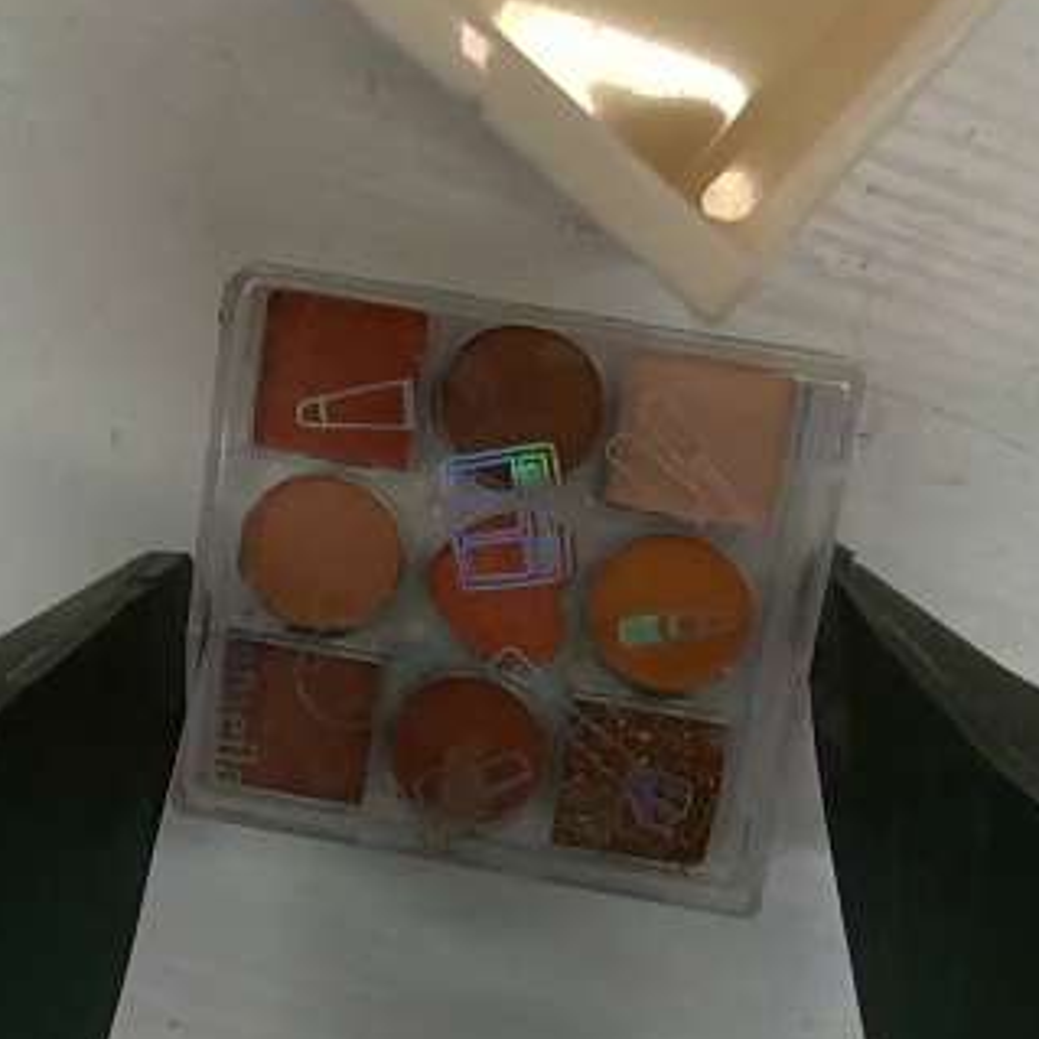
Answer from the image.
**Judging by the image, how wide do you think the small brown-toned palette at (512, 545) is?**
0.071 m.

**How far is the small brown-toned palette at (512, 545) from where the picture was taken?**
0.144 m.

